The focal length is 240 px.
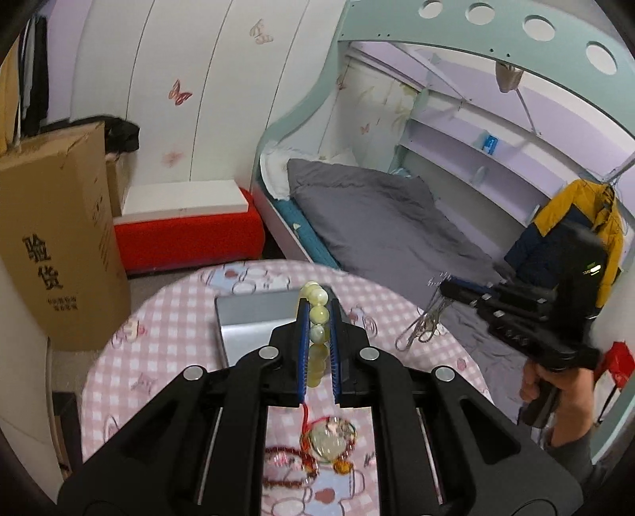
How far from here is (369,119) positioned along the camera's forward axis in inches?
60.94

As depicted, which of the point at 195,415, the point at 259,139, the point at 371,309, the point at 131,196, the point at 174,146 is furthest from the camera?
the point at 259,139

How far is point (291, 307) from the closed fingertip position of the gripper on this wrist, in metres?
0.19

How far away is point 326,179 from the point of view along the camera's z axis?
1273 millimetres

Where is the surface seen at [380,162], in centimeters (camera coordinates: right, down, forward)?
(48.8, -65.8, 186.0)

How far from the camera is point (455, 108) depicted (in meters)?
1.42

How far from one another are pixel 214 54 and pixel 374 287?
1245mm

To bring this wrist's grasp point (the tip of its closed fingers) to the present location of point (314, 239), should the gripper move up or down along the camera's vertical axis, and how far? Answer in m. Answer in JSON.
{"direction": "up", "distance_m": 0.057}

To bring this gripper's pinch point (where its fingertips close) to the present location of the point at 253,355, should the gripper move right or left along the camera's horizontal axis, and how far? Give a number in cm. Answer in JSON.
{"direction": "left", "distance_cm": 2.2}

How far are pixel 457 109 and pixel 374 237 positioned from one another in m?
1.31

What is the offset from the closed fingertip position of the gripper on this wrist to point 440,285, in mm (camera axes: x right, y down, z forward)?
(115, 4, 80)

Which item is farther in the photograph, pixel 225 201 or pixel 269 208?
pixel 269 208

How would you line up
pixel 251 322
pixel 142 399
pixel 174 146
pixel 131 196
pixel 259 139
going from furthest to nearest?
pixel 259 139 → pixel 174 146 → pixel 131 196 → pixel 251 322 → pixel 142 399

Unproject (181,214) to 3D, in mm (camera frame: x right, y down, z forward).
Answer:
(-635, -138, 1000)

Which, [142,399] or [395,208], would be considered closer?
[142,399]

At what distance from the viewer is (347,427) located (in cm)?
21.3

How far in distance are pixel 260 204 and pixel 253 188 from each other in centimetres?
14.9

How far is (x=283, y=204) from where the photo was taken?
1.19 meters

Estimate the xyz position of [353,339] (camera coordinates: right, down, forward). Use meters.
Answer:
(0.013, 0.037, 0.089)

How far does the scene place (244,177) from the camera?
4.582ft

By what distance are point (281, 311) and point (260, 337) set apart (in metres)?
0.04

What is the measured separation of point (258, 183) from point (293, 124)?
403 millimetres

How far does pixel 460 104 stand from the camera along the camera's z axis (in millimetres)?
1376

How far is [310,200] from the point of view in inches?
44.27

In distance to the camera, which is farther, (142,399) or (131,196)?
(131,196)

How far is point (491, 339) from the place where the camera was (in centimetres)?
68.6

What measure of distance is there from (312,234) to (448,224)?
938 mm
